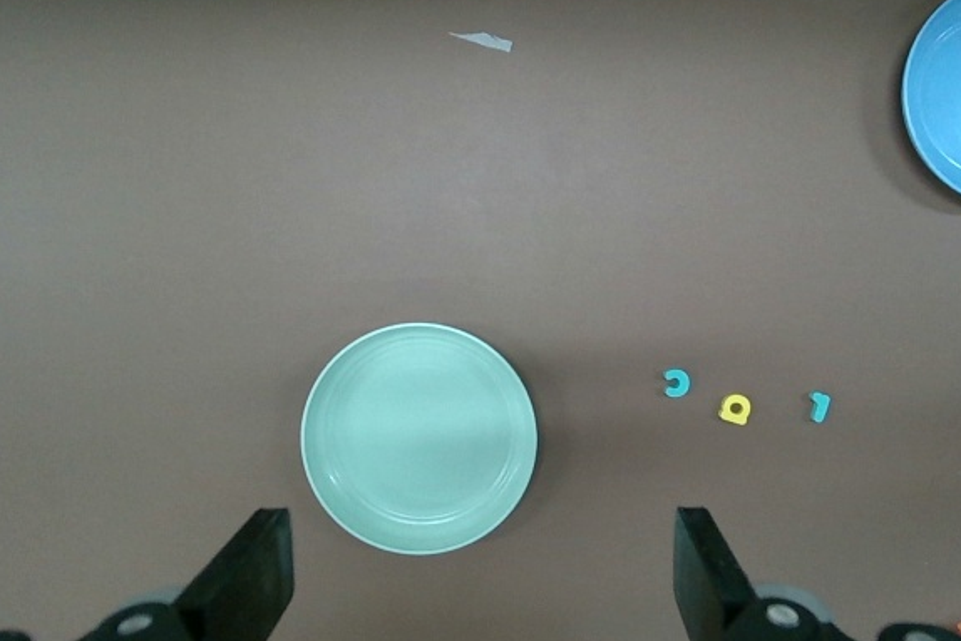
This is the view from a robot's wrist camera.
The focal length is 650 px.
You're trying to reach the green plate at (x=417, y=424). Move left or right?
Options: right | left
left

